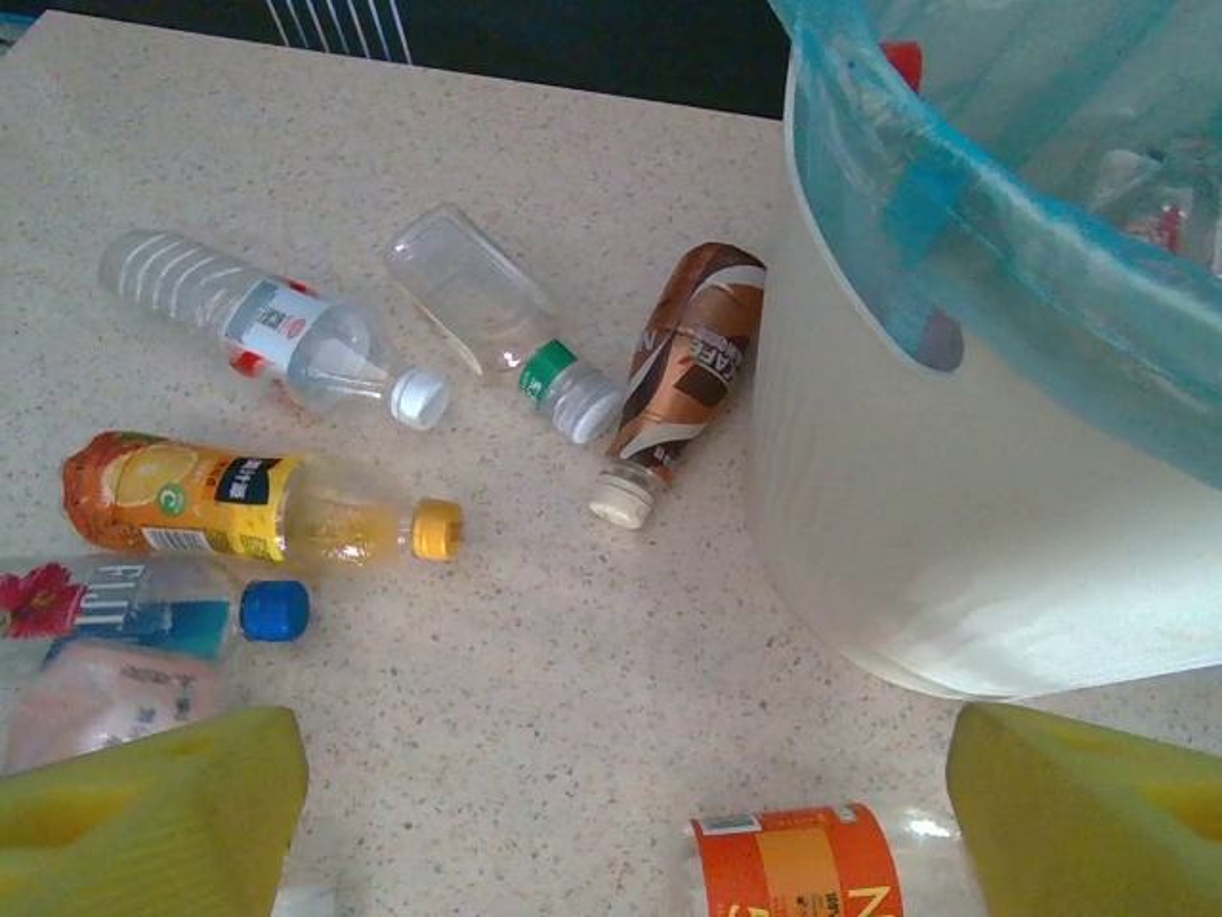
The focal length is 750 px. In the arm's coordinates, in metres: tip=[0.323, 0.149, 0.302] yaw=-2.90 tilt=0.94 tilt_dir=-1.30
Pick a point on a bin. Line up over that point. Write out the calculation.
Bin: at (917, 480)
Spot straight below the gripper: (644, 828)
Offset right in the image ~ 0.077 m
Offset up in the image ~ 0.077 m
Image right, in the arm's axes = (cos(yaw), sin(yaw)) = (cos(-2.90), sin(-2.90)) = (-0.971, -0.239)
Image up, in the arm's axes = (-sin(yaw), cos(yaw)) = (0.239, -0.971)
Move = offset right * image right + offset up * image up = 0.077 * (-0.971, -0.239) + 0.077 * (0.239, -0.971) = (-0.056, -0.093) m
Target = tip + move = (0.323, 0.149) + (-0.056, -0.093) = (0.267, 0.056) m
Length of the move = sqrt((-0.056)**2 + (-0.093)**2) = 0.109 m
Lined up already (within 0.02 m)? 0.109 >= 0.02, so no
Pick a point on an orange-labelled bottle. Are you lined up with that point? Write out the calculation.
Orange-labelled bottle: at (802, 866)
Spot straight below the gripper: (644, 828)
Offset right in the image ~ 0.062 m
Offset up in the image ~ -0.015 m
Image right, in the arm's axes = (cos(yaw), sin(yaw)) = (cos(-2.90), sin(-2.90)) = (-0.971, -0.239)
Image up, in the arm's axes = (-sin(yaw), cos(yaw)) = (0.239, -0.971)
Move = offset right * image right + offset up * image up = 0.062 * (-0.971, -0.239) + (-0.015) * (0.239, -0.971) = (-0.064, 0.000) m
Target = tip + move = (0.323, 0.149) + (-0.064, 0.000) = (0.259, 0.149) m
Length of the move = sqrt((-0.064)**2 + 0.000**2) = 0.064 m
Lined up (within 0.02 m)? 0.064 >= 0.02, so no
